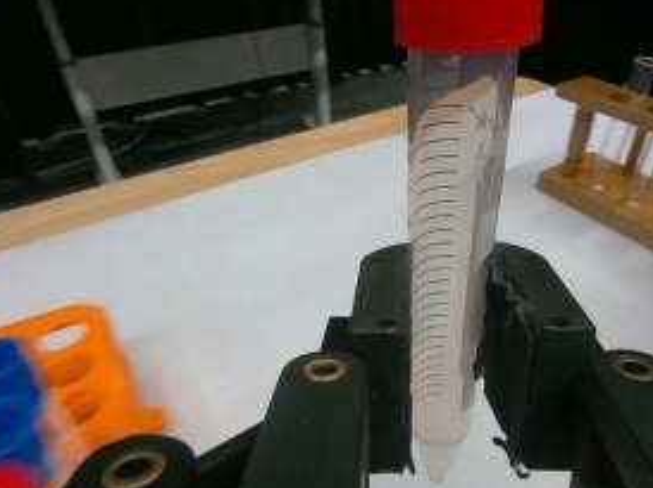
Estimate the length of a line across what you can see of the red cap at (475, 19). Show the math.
Real size ≈ 1.9 cm
Opposite edges: (396, 19), (542, 19)
Apparent size = 542 − 396 = 146 px
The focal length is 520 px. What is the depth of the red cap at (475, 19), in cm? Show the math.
Depth = focal length × real size / apparent size = 520 × 1.9 / 146 = 6.8 cm
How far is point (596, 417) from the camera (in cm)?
6.9
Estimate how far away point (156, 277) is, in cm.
32.8
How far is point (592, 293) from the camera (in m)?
0.32
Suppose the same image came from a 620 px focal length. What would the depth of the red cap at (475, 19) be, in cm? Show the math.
Depth = focal length × real size / apparent size = 620 × 1.9 / 146 = 8.1 cm
